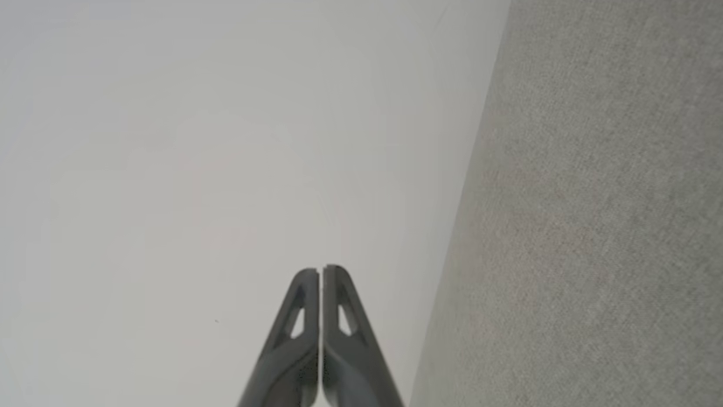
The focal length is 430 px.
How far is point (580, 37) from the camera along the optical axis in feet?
0.800

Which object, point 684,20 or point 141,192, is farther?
point 141,192

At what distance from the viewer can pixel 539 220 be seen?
0.271 m

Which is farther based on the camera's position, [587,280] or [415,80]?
[415,80]

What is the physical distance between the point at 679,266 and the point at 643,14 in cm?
10.7

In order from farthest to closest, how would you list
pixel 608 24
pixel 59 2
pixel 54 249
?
pixel 54 249, pixel 59 2, pixel 608 24

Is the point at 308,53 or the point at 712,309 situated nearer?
the point at 712,309

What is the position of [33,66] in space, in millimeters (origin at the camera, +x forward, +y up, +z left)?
(435, 151, 361)

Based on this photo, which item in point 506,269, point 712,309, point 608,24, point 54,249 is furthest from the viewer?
point 54,249

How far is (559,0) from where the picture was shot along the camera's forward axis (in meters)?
0.268

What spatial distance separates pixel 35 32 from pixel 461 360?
1.789ft

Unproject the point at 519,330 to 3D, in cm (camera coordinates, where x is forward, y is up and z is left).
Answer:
(28.6, -8.0, -9.9)

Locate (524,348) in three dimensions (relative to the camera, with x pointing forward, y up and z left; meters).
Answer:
(0.278, -0.090, -0.099)

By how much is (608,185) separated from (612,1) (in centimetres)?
8.8

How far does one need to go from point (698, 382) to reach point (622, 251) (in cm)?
5.7

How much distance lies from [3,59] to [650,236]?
58.8 centimetres

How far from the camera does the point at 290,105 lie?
1.615ft

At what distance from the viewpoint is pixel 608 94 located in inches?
8.54

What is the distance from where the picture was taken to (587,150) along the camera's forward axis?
0.231 metres

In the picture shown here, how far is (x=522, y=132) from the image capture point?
0.992 ft

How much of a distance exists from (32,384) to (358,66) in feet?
2.151

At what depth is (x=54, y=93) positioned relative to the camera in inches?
17.65

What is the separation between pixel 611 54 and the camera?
0.216 metres
